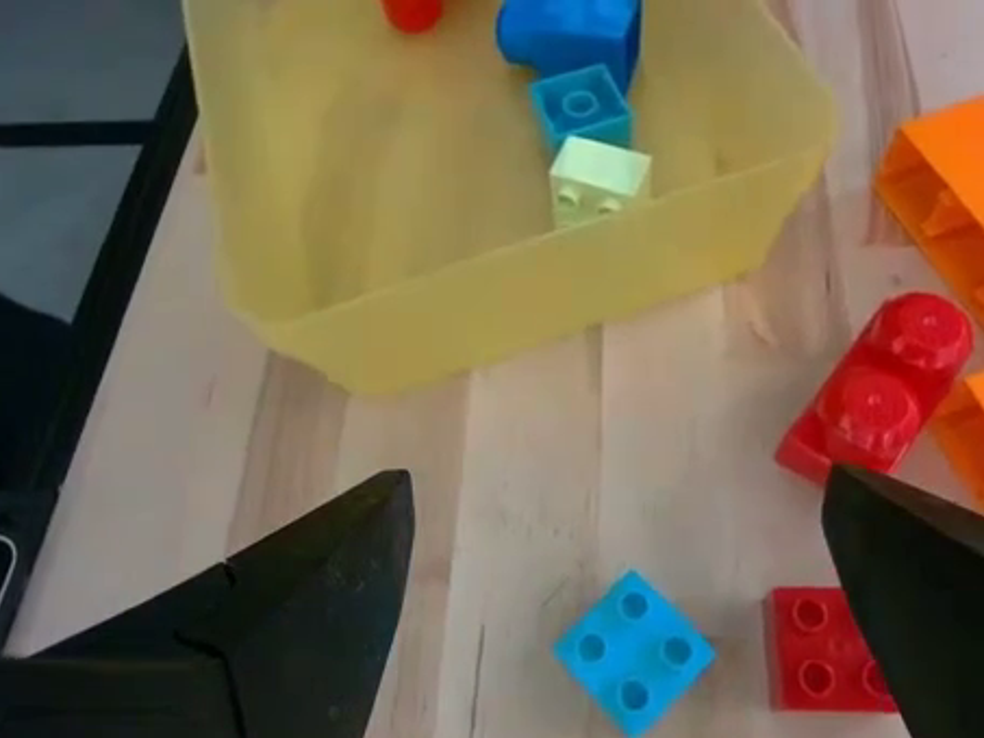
- estimated width of the small blue brick seen at 637,654: 31 millimetres
- depth at the small blue brick seen at 637,654: 187 millimetres
